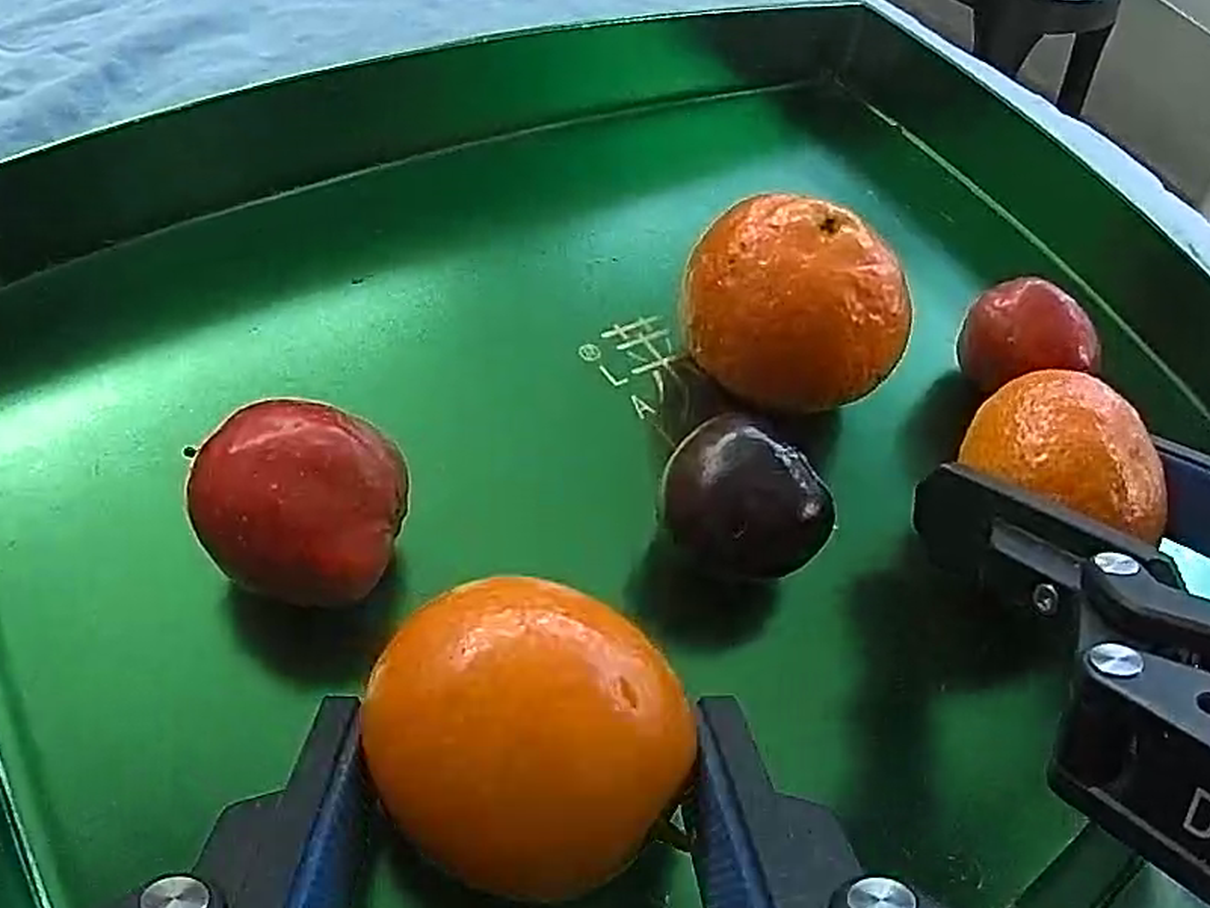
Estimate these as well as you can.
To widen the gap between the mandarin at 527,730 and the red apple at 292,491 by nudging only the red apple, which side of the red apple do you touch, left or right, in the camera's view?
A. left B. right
B. right

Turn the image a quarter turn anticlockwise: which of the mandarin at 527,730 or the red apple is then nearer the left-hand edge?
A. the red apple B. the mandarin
A. the red apple

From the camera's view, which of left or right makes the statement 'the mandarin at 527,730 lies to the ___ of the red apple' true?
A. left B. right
B. right

